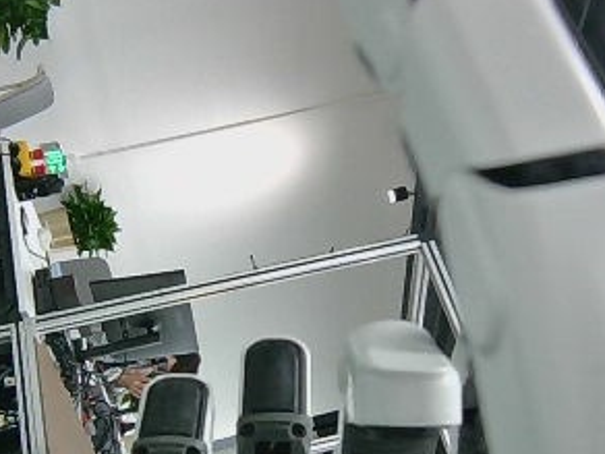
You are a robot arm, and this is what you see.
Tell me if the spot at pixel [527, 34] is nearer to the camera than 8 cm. no
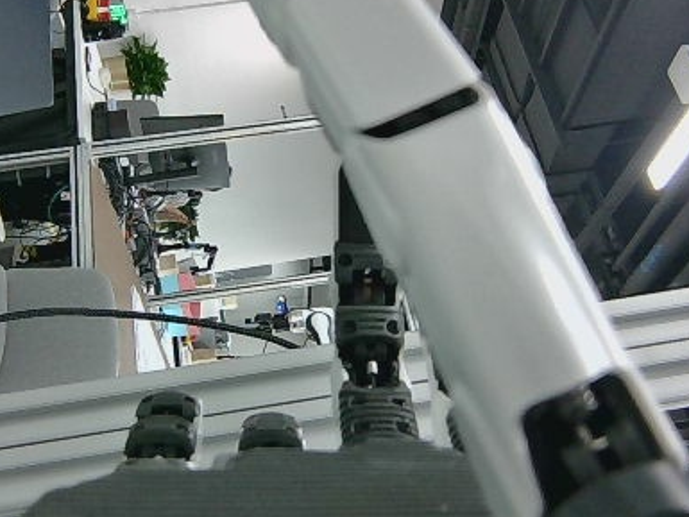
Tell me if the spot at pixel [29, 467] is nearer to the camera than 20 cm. no
